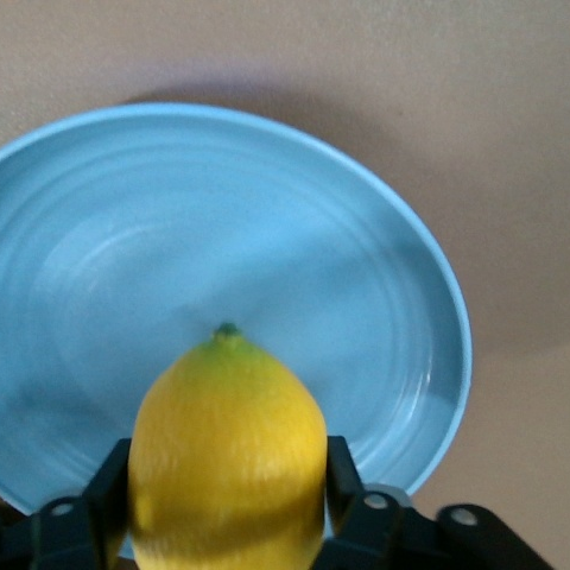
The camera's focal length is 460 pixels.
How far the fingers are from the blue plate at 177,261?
7.1 centimetres.

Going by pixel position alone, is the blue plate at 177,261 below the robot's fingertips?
No.

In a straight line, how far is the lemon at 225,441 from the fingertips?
5.6 centimetres.

